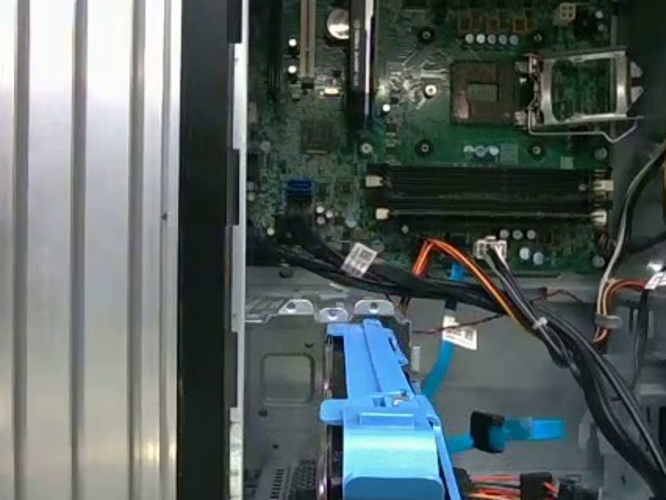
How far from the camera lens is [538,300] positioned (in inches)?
16.42

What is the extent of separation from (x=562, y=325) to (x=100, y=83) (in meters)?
0.340

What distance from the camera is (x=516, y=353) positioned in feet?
1.375

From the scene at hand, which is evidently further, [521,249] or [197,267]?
[521,249]

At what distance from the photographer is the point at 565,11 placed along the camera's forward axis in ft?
1.316

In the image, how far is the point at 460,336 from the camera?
0.364m

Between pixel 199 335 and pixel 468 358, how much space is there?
0.224 m

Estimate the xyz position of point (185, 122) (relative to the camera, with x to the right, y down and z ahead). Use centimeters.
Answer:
(-6.0, -5.2, 25.3)

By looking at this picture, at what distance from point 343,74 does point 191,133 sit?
18.1cm

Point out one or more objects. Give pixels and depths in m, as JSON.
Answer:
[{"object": "blue rail", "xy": [379, 449], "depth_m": 0.116}]

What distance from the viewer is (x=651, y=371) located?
0.351 m

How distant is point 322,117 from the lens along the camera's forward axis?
16.13 inches

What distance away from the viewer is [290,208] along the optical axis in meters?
0.406

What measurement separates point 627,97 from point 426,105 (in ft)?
0.413

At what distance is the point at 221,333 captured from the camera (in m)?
0.254

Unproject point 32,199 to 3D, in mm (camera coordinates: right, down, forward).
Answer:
(-207, -35, 427)

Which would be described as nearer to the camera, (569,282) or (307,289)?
(307,289)

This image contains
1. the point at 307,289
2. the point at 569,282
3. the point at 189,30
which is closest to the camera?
the point at 189,30
